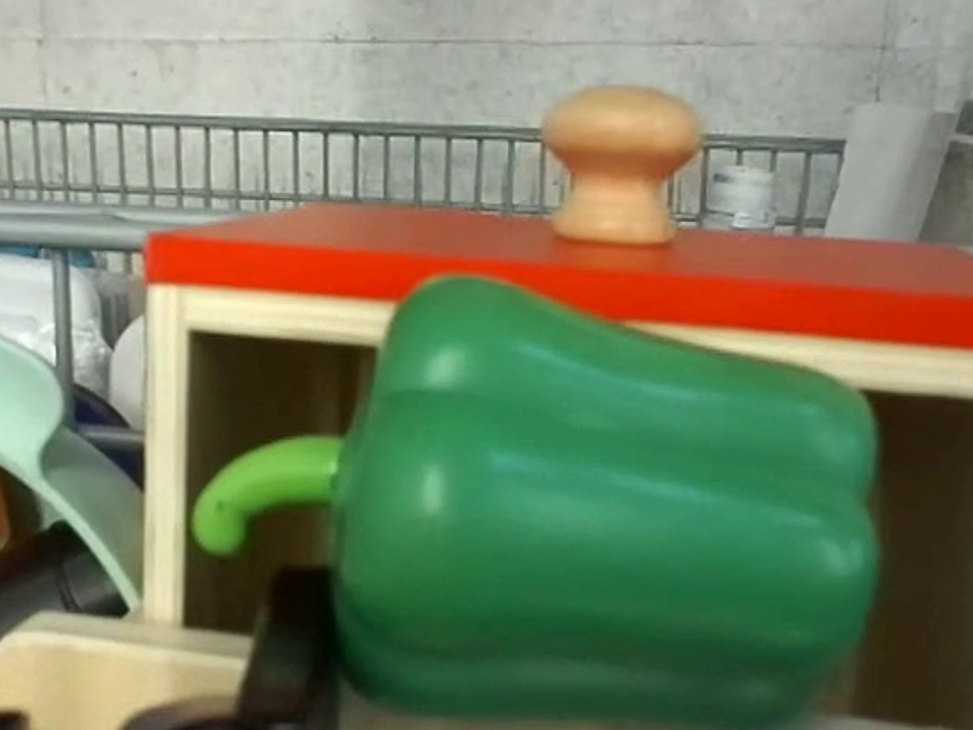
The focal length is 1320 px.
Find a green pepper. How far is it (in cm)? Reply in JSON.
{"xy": [597, 480], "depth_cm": 13.5}
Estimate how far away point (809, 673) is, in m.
0.142
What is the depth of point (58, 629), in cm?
17.1
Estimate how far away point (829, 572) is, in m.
0.136
